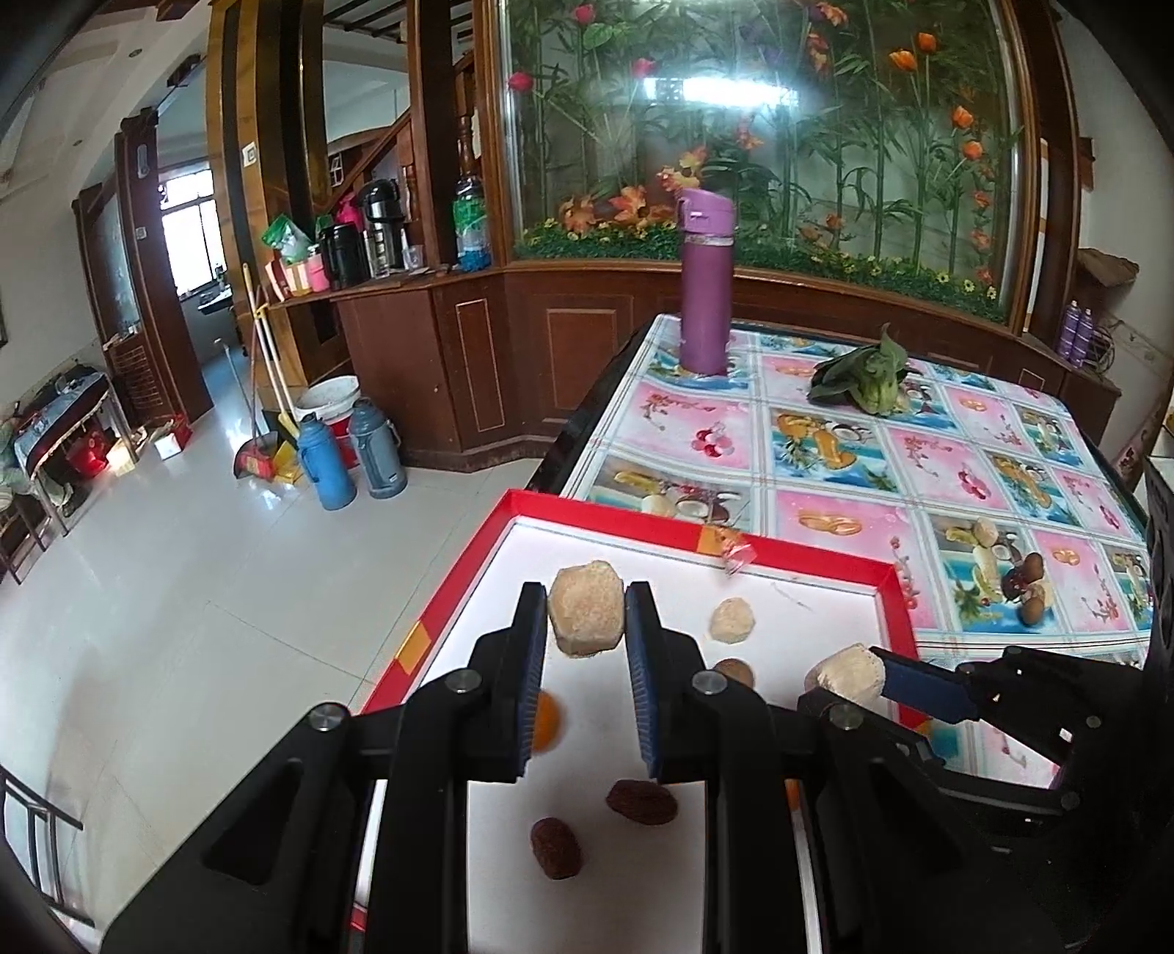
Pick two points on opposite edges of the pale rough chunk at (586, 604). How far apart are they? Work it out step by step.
Real size ≈ 2.5 cm
Opposite edges: (580, 564), (595, 654)
Apparent size = √((595 - 580)² + (654 - 564)²) = 91 px
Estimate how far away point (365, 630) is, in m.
1.092
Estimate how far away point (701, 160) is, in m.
1.019
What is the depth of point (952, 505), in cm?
31.0
